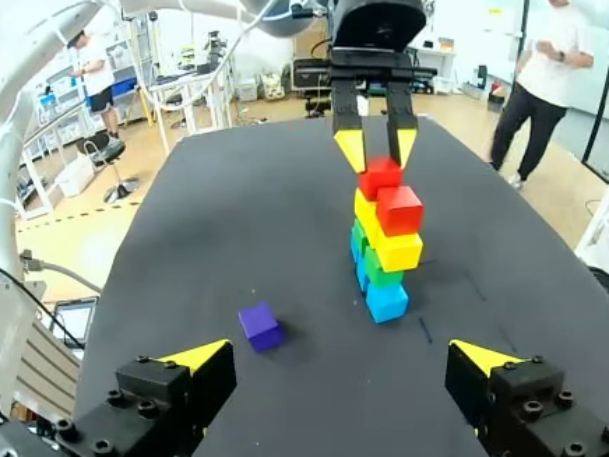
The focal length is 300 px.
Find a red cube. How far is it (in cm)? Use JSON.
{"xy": [400, 208], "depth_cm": 22.8}
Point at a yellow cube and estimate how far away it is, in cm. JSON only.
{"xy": [400, 250], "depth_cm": 23.9}
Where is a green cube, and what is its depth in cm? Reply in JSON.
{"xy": [380, 278], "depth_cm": 26.8}
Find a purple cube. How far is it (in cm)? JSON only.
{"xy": [260, 324], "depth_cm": 24.1}
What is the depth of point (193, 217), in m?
0.397
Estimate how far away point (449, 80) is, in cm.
402.3
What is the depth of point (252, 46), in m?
3.090
